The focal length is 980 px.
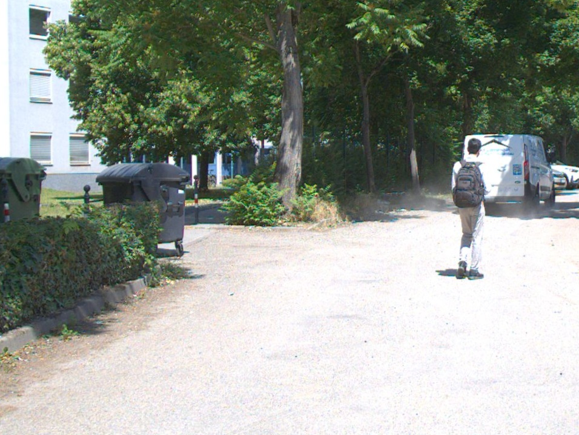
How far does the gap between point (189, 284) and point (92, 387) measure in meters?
5.47

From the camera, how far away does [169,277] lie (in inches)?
506

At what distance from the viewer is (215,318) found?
387 inches

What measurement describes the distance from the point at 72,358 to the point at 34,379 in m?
0.70

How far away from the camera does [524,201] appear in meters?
24.2

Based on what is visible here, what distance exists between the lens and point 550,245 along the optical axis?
17066 millimetres

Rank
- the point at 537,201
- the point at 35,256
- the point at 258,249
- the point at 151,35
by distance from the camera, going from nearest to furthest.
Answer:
the point at 35,256 → the point at 258,249 → the point at 151,35 → the point at 537,201

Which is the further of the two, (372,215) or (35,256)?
(372,215)

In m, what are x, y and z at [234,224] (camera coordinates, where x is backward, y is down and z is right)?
(-21.43, 0.14, -1.17)

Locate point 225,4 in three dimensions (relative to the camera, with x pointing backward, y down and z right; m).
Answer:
(-20.59, -4.25, -1.34)

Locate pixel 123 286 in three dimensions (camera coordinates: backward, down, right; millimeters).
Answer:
(-11149, 713, -1815)

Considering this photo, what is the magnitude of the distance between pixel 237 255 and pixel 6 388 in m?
9.37

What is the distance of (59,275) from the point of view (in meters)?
9.20

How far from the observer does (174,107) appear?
35883mm

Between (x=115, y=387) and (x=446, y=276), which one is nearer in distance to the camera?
(x=115, y=387)

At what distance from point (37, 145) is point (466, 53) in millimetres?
25810

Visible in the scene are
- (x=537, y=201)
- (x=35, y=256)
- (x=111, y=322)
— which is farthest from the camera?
(x=537, y=201)

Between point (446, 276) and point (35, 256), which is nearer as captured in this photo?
point (35, 256)

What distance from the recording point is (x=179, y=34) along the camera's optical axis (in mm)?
23160

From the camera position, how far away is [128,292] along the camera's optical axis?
36.5 feet

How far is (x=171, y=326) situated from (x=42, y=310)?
3.69 ft

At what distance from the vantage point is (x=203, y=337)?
8742 millimetres

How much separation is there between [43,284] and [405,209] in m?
18.8
